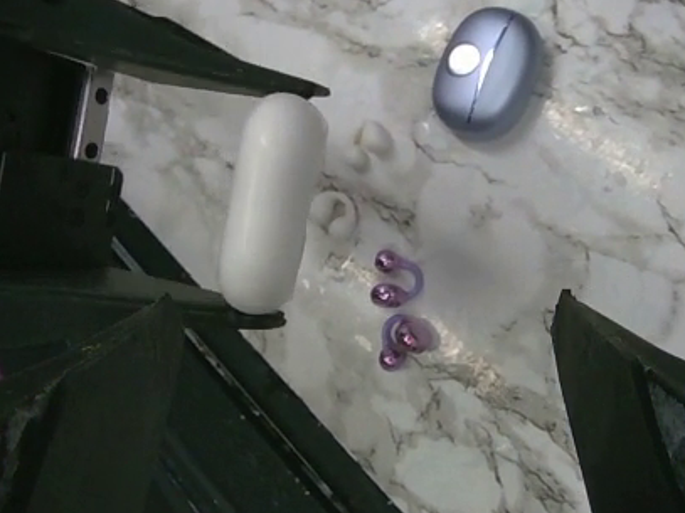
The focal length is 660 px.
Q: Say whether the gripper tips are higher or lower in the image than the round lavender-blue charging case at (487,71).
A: In the image, the gripper tips appear lower than the round lavender-blue charging case at (487,71).
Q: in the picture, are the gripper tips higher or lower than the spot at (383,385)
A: In the picture, the gripper tips appear higher than the spot at (383,385).
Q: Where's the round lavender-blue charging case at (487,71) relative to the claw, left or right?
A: I'd say right.
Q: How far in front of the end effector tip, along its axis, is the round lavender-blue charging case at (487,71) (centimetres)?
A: Close to 17.2 cm.
